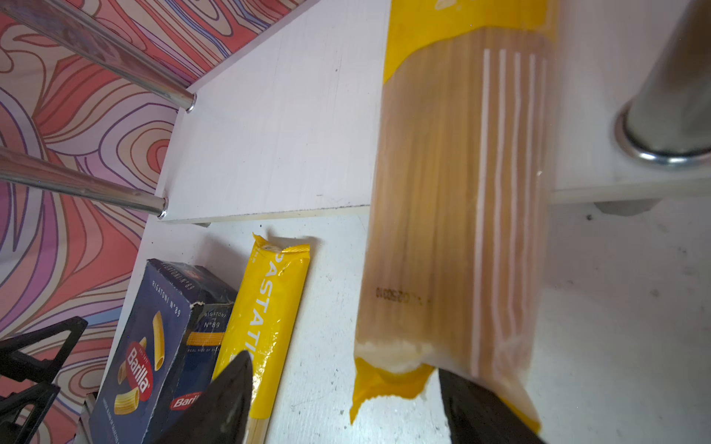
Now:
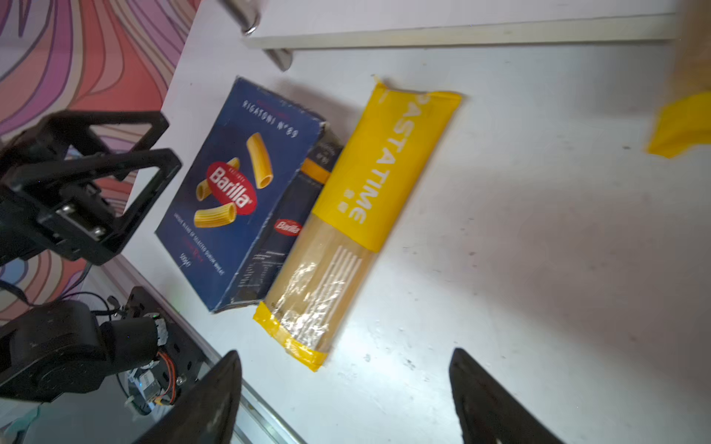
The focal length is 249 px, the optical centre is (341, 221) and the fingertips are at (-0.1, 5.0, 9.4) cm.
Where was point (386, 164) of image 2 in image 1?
[257, 325]
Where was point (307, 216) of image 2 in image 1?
[209, 380]
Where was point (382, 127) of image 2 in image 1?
[253, 287]
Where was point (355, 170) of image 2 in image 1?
[238, 331]
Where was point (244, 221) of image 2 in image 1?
[143, 407]
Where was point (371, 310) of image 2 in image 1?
out of view
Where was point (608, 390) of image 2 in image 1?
out of view
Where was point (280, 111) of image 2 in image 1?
[170, 291]
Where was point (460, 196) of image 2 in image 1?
[327, 344]
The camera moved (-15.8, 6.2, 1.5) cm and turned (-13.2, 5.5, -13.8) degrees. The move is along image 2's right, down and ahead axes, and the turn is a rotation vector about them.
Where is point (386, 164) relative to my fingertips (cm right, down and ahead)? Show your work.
Same point in image 1: (257, 325)
Lens distortion: small
Corrected for the turn = (257, 325) rotated by (13.2, -5.5, 13.8) degrees = (220, 241)
Parallax in x = 220 - 386 = -166 px
Pixels from centre = 220 - 341 = -121 px
Depth = (focal length * move right - pixels from centre * move ahead) / parallax = (249 * (-15.8) - (-121) * 1.5) / (-166) = (-3934.2 - (-181.5)) / (-166) = -3752.7 / (-166) = 22.6 cm
Right of the camera ~ 4.1 cm
Down from the camera ~ -4.9 cm
Offset = (right, down, depth) - fingertips = (4.1, -4.9, 22.6) - (-0.1, 5.0, 9.4) = (4.2, -9.9, 13.2) cm
Is that point where the fingertips would close? no
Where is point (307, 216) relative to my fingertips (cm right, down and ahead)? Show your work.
Same point in image 1: (209, 380)
Lens distortion: small
Corrected for the turn = (209, 380) rotated by (13.2, -5.5, 13.8) degrees = (165, 280)
Parallax in x = 165 - 307 = -142 px
Pixels from centre = 165 - 341 = -176 px
Depth = (focal length * move right - pixels from centre * move ahead) / parallax = (249 * (-15.8) - (-176) * 1.5) / (-142) = (-3934.2 - (-264)) / (-142) = -3670.2 / (-142) = 25.8 cm
Right of the camera = (x - centre x) * depth / focal length = (307 - 341) * 25.8 / 249 = -3.5 cm
Down from the camera = (y - centre y) * depth / focal length = (216 - 221) * 25.8 / 249 = -0.5 cm
Offset = (right, down, depth) - fingertips = (-3.5, -0.5, 25.8) - (-0.1, 5.0, 9.4) = (-3.4, -5.5, 16.4) cm
Is that point where the fingertips would close? no
